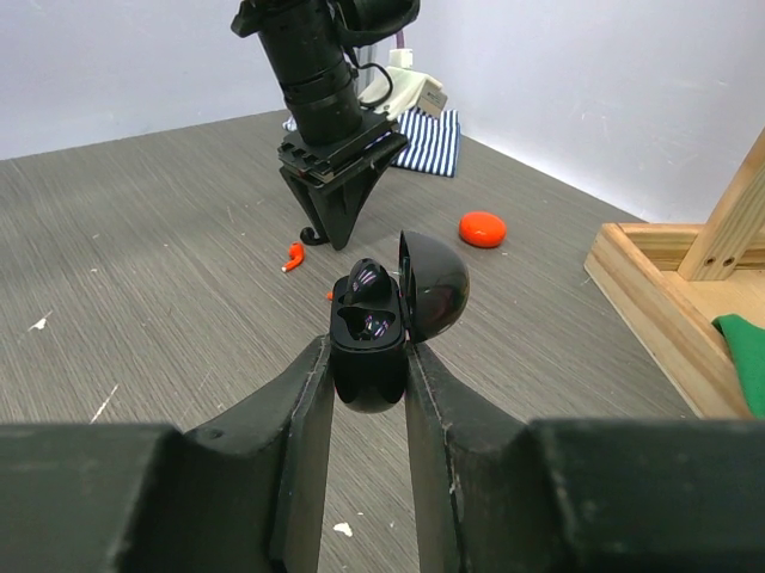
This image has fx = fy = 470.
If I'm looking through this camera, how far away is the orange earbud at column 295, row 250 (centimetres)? Maybe 44cm.
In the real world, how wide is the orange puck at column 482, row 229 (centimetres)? I'd estimate 5cm.
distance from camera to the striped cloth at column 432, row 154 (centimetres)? Around 64cm.
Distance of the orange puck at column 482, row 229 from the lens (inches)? Somewhere near 19in.
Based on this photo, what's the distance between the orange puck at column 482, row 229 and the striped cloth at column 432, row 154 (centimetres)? I'd say 21cm.
